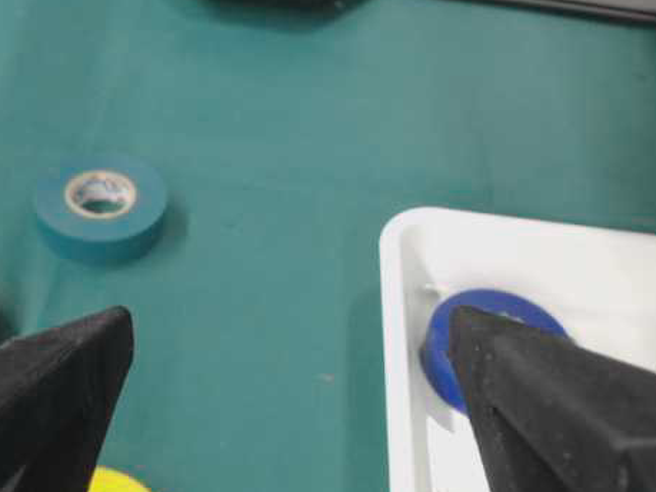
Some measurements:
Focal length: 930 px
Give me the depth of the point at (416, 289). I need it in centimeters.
49 centimeters
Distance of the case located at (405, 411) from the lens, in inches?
15 inches
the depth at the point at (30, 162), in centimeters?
52 centimeters
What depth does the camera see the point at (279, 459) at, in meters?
0.41 meters
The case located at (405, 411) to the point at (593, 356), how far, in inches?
11 inches
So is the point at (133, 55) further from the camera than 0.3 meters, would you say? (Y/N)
Y
